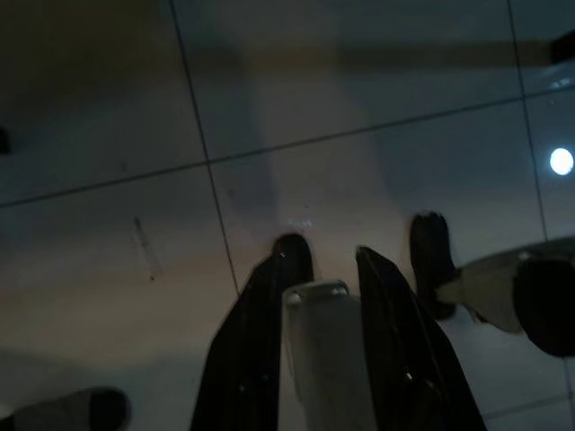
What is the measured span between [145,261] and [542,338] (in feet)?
1.82

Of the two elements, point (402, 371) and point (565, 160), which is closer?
point (402, 371)

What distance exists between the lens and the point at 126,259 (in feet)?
2.02

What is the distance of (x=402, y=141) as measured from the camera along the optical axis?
654mm

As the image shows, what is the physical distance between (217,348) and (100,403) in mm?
675

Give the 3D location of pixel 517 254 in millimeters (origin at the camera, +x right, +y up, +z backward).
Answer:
(251, -44, -393)

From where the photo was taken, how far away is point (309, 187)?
2.090 feet

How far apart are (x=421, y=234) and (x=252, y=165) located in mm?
323

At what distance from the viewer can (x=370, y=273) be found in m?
0.10

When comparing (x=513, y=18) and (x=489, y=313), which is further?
(x=513, y=18)

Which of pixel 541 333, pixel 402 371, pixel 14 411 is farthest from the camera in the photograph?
pixel 14 411

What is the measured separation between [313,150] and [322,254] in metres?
0.18

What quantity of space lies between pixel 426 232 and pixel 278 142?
1.008ft

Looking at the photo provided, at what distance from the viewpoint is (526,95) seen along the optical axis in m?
0.68

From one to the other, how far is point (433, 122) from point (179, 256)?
1.679ft

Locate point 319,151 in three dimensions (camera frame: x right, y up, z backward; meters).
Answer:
(0.056, 0.110, -0.638)

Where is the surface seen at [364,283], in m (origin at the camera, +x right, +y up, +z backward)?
(0.022, -0.020, -0.103)

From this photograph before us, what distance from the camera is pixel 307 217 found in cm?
63.7

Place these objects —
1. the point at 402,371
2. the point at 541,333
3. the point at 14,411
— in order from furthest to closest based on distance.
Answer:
the point at 14,411 > the point at 541,333 > the point at 402,371

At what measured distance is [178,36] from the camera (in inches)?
24.43

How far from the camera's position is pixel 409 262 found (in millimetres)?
663

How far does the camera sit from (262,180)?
631 mm
